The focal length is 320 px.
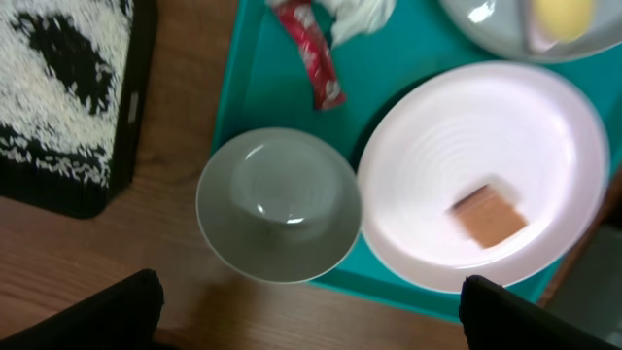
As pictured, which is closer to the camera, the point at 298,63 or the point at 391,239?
the point at 298,63

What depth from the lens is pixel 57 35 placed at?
0.242 m

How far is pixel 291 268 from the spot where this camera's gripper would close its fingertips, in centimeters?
16.2

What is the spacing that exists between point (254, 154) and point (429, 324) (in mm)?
236

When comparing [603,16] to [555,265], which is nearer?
[603,16]

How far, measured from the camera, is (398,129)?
0.803 ft

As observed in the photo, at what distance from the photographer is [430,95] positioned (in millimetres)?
230

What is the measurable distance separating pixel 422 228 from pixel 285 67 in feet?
0.576

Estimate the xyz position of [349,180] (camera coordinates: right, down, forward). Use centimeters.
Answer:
(2.8, 0.3, 23.3)

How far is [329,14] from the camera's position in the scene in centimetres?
21.7

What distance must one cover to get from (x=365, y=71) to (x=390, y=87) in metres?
0.022

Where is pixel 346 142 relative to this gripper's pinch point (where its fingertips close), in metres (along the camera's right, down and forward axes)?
(0.029, -0.061, 0.162)

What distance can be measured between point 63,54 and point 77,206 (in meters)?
0.121

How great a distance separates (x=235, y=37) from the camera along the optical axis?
22.6 centimetres

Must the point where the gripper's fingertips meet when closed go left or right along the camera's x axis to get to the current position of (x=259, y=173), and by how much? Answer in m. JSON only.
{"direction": "left", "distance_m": 0.043}

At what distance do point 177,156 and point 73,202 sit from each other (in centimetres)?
9.9

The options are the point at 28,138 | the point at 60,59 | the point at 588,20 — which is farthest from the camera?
the point at 28,138

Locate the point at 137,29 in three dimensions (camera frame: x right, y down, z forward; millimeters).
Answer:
(-121, -101, 217)

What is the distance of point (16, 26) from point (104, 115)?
0.087 metres

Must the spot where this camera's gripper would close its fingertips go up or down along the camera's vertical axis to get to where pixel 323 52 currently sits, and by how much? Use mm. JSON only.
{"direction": "up", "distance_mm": 121}

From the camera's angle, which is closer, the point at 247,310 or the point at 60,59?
the point at 60,59

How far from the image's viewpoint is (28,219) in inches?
11.60

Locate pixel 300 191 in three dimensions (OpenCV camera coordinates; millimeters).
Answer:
(-9, 13, 268)

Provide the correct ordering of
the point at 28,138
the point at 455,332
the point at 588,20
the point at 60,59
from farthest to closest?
the point at 455,332 > the point at 28,138 > the point at 60,59 > the point at 588,20

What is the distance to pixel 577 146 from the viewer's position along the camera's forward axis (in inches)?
9.35

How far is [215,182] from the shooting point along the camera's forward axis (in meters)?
0.238

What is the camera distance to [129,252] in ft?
0.988
